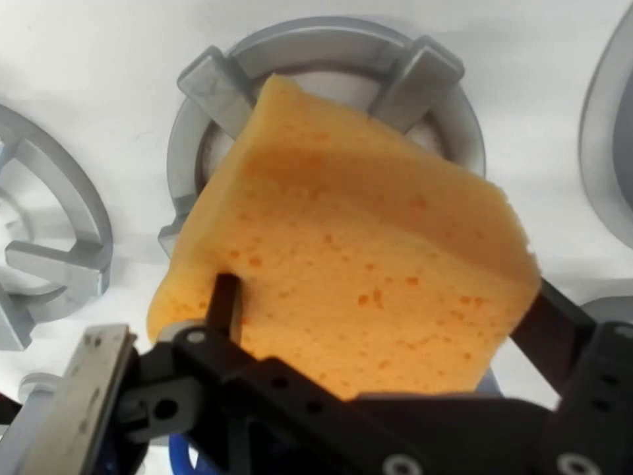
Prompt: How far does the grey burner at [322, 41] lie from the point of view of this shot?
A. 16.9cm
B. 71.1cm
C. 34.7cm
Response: A. 16.9cm

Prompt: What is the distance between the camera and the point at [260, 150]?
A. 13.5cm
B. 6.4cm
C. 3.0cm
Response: A. 13.5cm

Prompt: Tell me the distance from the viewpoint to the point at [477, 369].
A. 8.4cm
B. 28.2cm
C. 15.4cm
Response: C. 15.4cm

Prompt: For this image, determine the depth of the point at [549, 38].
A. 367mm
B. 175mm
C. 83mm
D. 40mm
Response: B. 175mm

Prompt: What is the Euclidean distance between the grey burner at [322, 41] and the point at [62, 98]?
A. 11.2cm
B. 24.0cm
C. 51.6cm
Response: A. 11.2cm

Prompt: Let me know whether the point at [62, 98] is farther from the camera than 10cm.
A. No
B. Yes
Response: B. Yes

